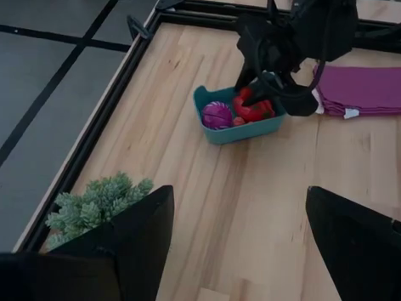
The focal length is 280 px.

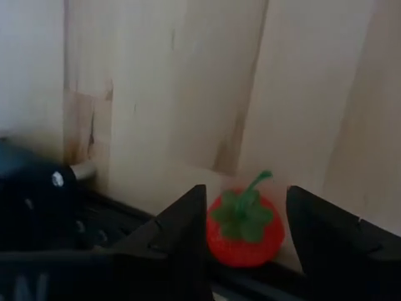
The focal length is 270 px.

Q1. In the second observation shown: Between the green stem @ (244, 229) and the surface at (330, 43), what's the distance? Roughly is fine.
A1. The distance separating the green stem @ (244, 229) and the surface at (330, 43) is roughly 96 mm.

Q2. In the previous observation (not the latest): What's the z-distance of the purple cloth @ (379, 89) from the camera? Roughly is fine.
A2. The purple cloth @ (379, 89) sits 505 mm from the camera.

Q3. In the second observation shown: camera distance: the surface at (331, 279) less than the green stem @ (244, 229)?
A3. yes

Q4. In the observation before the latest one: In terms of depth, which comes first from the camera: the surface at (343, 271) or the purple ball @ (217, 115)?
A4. Of the surface at (343, 271) and the purple ball @ (217, 115), the camera is closer to the surface at (343, 271).

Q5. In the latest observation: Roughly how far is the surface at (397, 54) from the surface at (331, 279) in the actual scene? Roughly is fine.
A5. Going straight from the surface at (397, 54) to the surface at (331, 279) covers 97 mm.

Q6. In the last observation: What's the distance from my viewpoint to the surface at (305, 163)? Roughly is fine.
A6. The surface at (305, 163) sits 133 mm from the camera.

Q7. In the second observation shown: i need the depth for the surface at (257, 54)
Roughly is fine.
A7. The image puts the surface at (257, 54) at a depth of 133 mm.

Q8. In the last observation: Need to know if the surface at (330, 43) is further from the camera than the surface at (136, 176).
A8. no

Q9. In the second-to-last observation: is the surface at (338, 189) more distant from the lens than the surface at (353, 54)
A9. no

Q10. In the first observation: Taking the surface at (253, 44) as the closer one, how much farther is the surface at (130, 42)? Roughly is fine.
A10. Seen from the camera, the surface at (130, 42) lies further off than the surface at (253, 44) by about 1550 mm.

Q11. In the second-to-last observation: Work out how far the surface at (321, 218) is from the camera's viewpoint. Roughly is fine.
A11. The surface at (321, 218) is at a depth of 91 mm.

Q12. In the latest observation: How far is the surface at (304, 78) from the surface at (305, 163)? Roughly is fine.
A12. Straight-line distance, the surface at (304, 78) to the surface at (305, 163): 42 mm.

